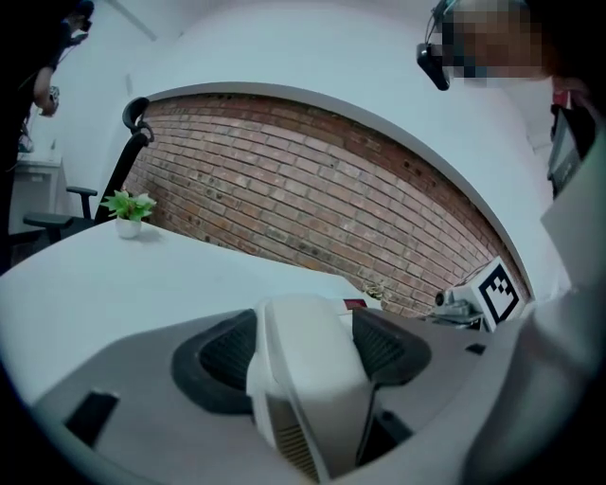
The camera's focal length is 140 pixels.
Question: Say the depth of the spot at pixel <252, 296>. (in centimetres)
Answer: 27.0 centimetres or so.

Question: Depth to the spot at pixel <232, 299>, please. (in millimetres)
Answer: Somewhere near 237 millimetres.

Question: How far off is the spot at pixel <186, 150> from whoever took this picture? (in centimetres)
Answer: 63.0 centimetres, roughly.

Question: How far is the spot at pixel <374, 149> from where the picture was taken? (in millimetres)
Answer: About 569 millimetres from the camera.

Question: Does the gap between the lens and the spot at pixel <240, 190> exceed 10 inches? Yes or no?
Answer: yes

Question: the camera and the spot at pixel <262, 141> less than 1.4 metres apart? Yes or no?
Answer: yes

